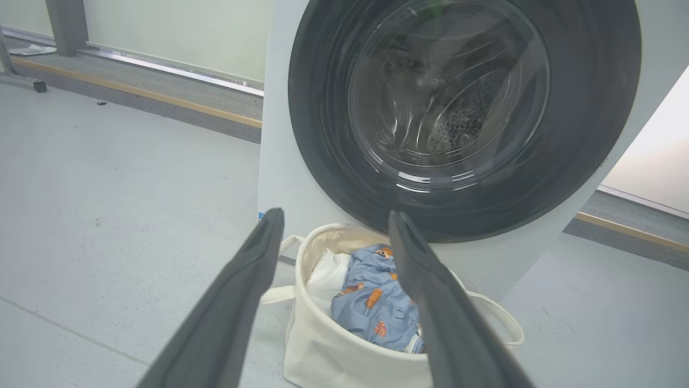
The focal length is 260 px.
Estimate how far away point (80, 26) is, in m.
1.31
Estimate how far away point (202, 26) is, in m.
1.21
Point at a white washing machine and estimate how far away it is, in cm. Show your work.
Pixel: (458, 109)
Endpoints: (261, 149), (624, 149)
Apparent size = 624 - 261 = 363 px
Actual size: about 58.7 cm
Distance = focal length * actual size / apparent size = 260 * 58.7 / 363 = 42.0 cm
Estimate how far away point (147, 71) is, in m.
1.30
